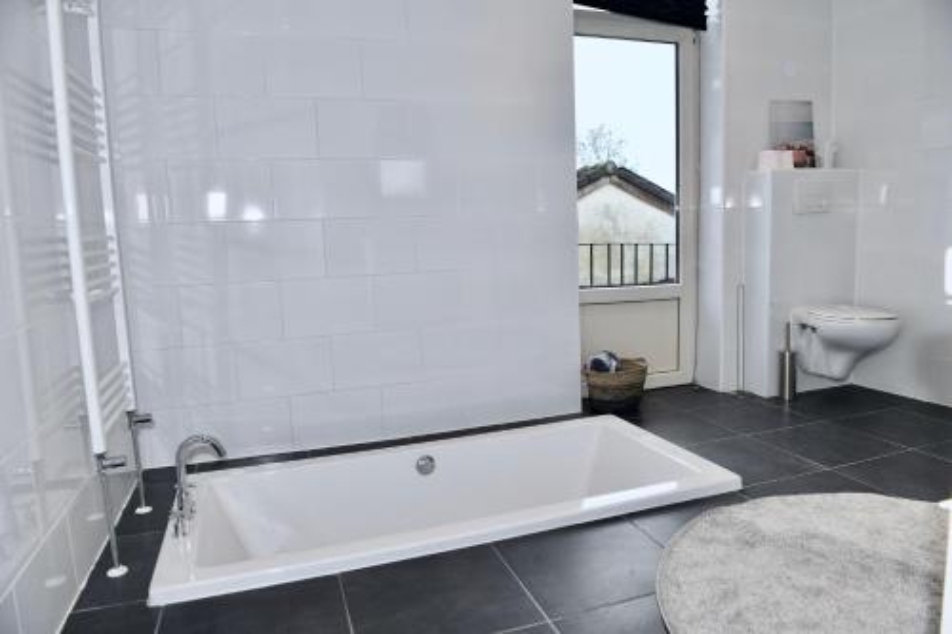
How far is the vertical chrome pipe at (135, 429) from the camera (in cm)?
219.9
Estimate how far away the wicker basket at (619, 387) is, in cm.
313.5
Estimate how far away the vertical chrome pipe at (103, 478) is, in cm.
178.3
